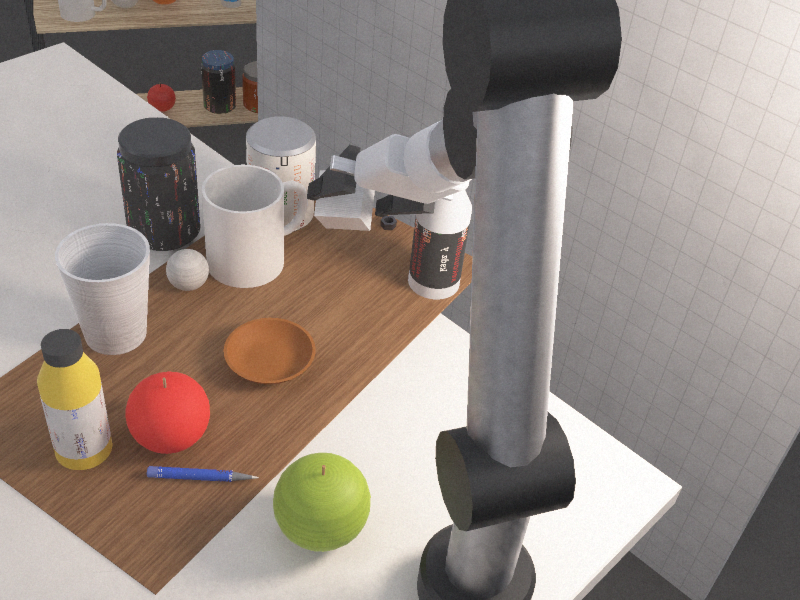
If I'm looking through this camera, how far away is the bottle seen at [440, 247]? A rough figure will do.
978 mm.
distance camera the spot at pixel [96, 342]
A rough figure will do.
918 mm.
Camera-to-ball seen at [187, 269] range? A rough figure will do.
975 mm.
So how far away from us is the spot at pixel [639, 365] in this picture? A rough figure will do.
1340 mm.
Would the jar seen at [159, 182] be farther from the viewpoint than the spot at pixel [320, 161]?
No.
Please determine whether the bowl seen at [269, 350] is closer to the camera than the spot at pixel [89, 5].
Yes.
Roughly how far is the bowl seen at [269, 350] from the bottle seen at [440, 247] in the actual scene? A rough figure will do.
199 mm.
